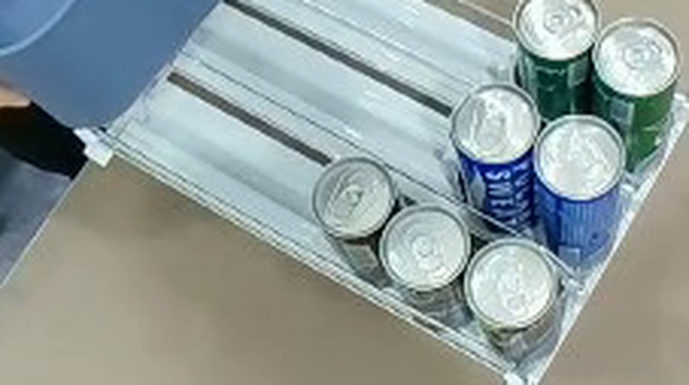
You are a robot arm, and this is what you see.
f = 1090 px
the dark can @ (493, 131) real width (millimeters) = 43
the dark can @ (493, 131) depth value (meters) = 0.62
